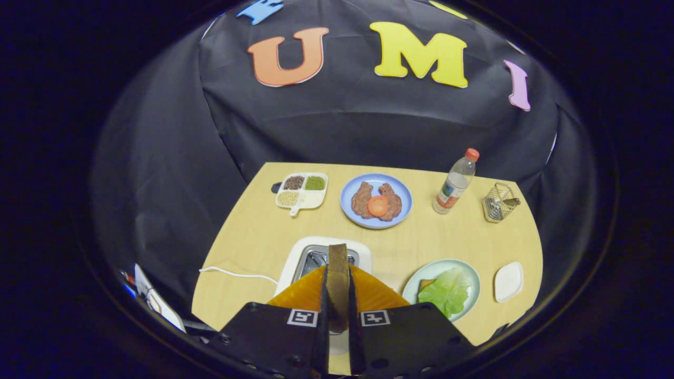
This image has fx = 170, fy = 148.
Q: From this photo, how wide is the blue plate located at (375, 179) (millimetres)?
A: 210
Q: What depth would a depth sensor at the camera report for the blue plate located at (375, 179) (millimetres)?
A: 543
